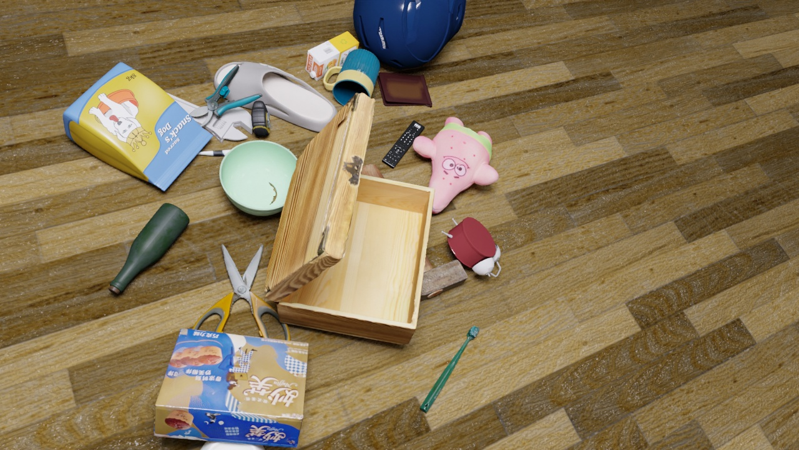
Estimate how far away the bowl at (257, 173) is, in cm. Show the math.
Edges: (218, 171), (294, 171)
Actual size parallel to the image plane ≈ 14.1 cm
Size in the image = 294 - 218 = 76 px
Focal length ≈ 570 px
Distance from the camera = focal length * actual size / size in the image = 570 * 14.1 / 76 = 105.8 cm
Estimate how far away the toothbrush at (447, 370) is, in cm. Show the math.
Edges: (477, 326), (422, 411)
Actual size parallel to the image plane ≈ 18.0 cm
Size in the image = sqrt((477 - 422)^2 + (411 - 326)^2) = 101 px
Distance from the camera = focal length * actual size / size in the image = 570 * 18.0 / 101 = 101.6 cm
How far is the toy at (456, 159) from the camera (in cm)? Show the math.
Edges: (454, 117), (434, 213)
Actual size parallel to the image plane ≈ 20.7 cm
Size in the image = sqrt((454 - 434)^2 + (213 - 117)^2) = 98 px
Distance from the camera = focal length * actual size / size in the image = 570 * 20.7 / 98 = 120.4 cm
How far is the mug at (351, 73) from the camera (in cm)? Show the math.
Edges: (333, 96), (378, 59)
Actual size parallel to the image plane ≈ 12.7 cm
Size in the image = sqrt((378 - 333)^2 + (96 - 59)^2) = 58 px
Distance from the camera = focal length * actual size / size in the image = 570 * 12.7 / 58 = 124.8 cm
